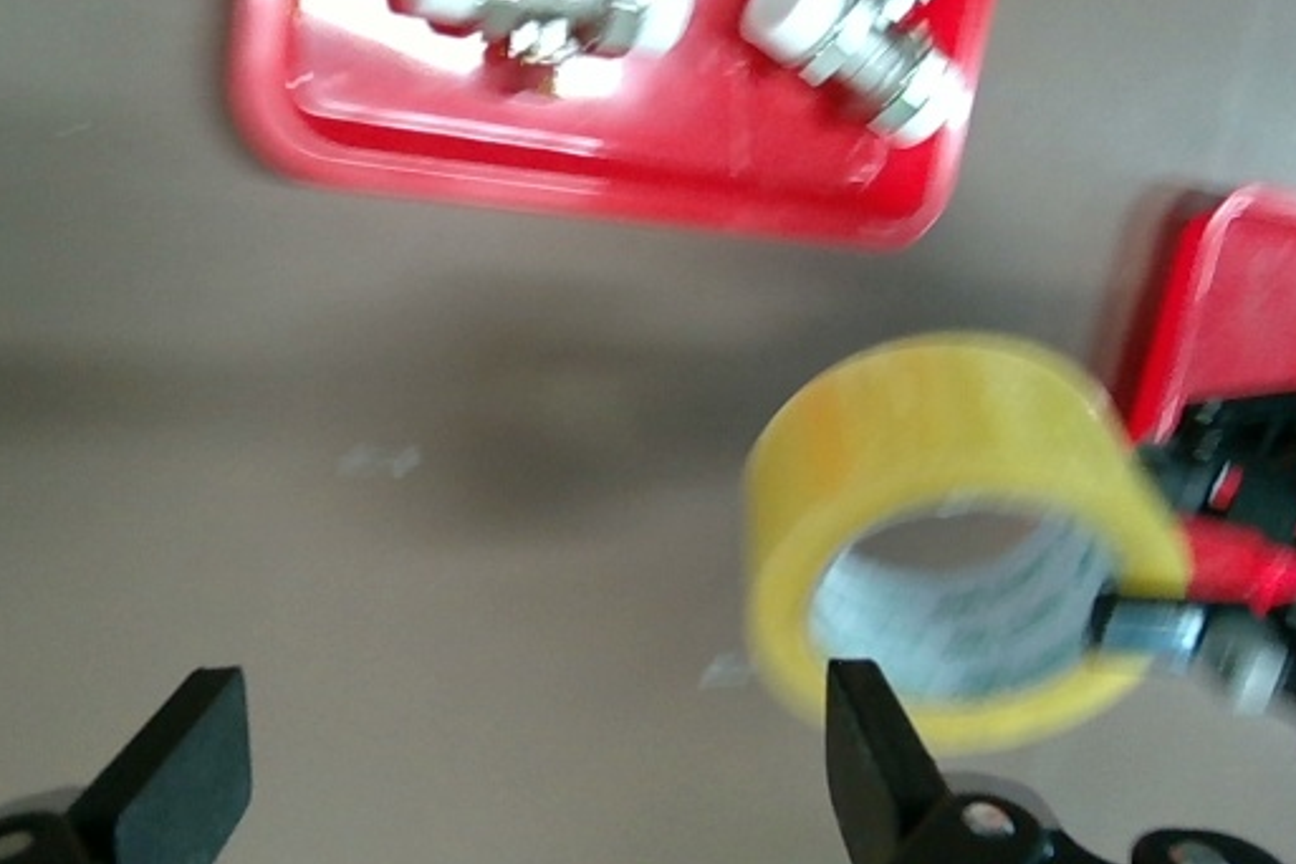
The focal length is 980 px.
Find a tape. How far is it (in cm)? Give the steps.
Position in the image: (986, 428)
Opposite edges: (751, 541), (1183, 541)
Span in the image = 1183 - 751 = 432 px
True span: about 13.7 cm
Depth = focal length * true span / span in the image = 980 * 13.7 / 432 = 31.1 cm
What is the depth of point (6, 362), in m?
0.35
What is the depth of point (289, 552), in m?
0.41
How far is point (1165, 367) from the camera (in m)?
0.62
